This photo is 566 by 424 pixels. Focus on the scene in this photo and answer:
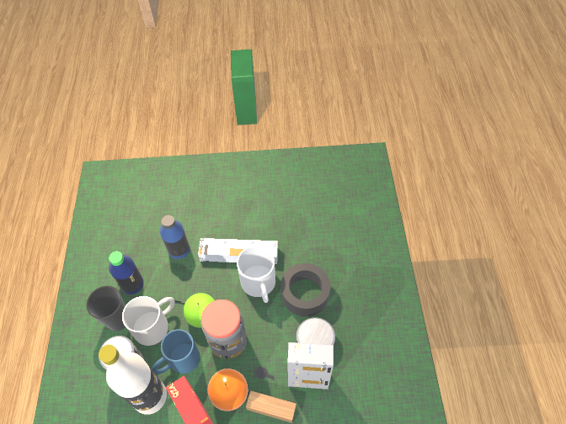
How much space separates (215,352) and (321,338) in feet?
0.772

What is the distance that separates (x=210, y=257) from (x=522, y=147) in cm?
163.1

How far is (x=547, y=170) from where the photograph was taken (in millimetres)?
2209

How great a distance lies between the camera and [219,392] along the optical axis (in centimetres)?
103.0

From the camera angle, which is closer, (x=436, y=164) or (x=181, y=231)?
(x=181, y=231)

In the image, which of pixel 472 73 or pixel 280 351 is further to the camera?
pixel 472 73

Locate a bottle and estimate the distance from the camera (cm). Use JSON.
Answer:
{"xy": [133, 379], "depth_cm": 91.4}

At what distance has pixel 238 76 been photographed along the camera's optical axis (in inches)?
83.95

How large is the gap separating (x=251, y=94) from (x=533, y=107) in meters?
1.287

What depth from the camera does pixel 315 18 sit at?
109.75 inches

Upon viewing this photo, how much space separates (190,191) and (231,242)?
22.5cm

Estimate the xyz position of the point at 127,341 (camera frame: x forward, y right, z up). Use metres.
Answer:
(1.051, -0.324, -0.271)

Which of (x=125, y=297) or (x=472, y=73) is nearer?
(x=125, y=297)

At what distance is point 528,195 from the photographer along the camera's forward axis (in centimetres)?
214.2

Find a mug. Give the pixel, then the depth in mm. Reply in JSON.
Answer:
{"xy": [177, 350], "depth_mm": 1148}

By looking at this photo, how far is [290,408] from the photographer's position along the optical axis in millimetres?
1056

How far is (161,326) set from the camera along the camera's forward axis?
1.129 meters

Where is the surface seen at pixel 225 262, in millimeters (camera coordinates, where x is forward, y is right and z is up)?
(1271, -144, -125)

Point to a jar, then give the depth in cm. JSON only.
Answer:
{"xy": [224, 328], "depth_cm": 102.8}

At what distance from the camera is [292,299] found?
116.4cm
